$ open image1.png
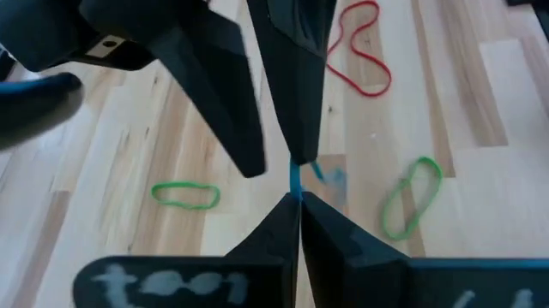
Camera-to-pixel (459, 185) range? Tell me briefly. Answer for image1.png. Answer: Pixel (459, 185) lies at roughly 8.8 inches from the camera.
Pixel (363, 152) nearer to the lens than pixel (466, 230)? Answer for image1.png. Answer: nope
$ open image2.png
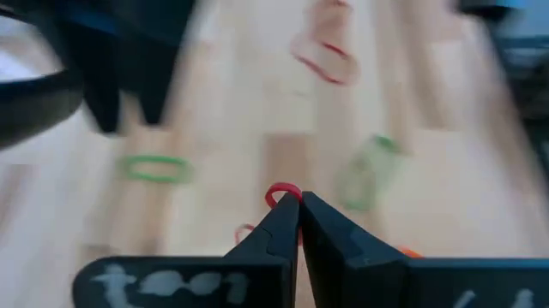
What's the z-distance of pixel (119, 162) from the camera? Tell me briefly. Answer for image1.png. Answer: Pixel (119, 162) appears at a camera distance of 12.6 inches.
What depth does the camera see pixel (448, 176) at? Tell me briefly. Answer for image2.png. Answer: Relative to the camera, pixel (448, 176) sits at a depth of 9.3 inches.
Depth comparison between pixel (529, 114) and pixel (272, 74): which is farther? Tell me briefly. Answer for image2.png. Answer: Between pixel (529, 114) and pixel (272, 74), the object deeper in the scene is pixel (272, 74).
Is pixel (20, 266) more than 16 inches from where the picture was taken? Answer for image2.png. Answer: nope
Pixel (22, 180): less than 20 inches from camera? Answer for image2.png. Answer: yep
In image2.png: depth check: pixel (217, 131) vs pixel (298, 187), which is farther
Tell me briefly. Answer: Comparing pixel (217, 131) with pixel (298, 187), the object at greater depth is pixel (217, 131).
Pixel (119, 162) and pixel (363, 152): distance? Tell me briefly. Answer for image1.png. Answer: The real-world distance between pixel (119, 162) and pixel (363, 152) is approximately 10.6 inches.
